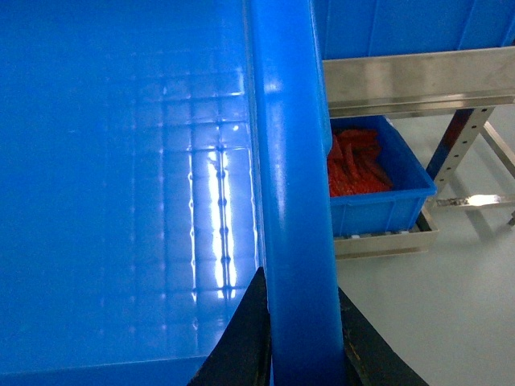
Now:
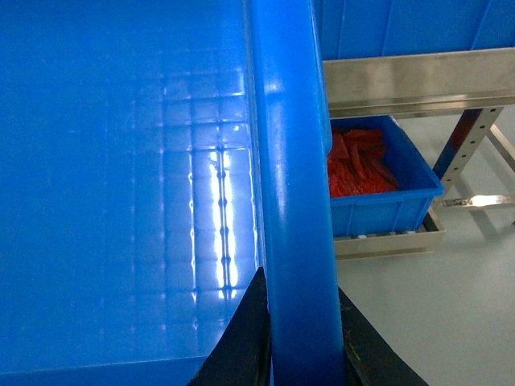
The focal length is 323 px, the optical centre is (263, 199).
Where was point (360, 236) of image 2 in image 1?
[353, 236]
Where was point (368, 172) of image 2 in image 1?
[362, 172]
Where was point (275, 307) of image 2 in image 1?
on the gripper
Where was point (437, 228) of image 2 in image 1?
[430, 228]
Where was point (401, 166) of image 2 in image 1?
[395, 166]
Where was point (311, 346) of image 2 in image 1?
on the gripper
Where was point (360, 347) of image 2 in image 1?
on the gripper
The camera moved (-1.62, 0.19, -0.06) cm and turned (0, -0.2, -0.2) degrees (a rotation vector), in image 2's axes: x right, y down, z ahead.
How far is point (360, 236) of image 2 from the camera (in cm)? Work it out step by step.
Match in image 1: (353, 236)
Lens distortion: small
Corrected for the turn = (353, 236) rotated by (0, 0.2, 0.2) degrees = (354, 236)
Shift in x = 354 - 360 = -6 px, too small to triangulate
Depth by eye ≈ 96.4 cm
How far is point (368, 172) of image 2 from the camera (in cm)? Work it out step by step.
Match in image 1: (362, 172)
Lens distortion: small
Corrected for the turn = (362, 172) rotated by (0, 0.2, 0.2) degrees = (363, 172)
Shift in x = 363 - 368 = -5 px, too small to triangulate
Depth by eye ≈ 105.2 cm
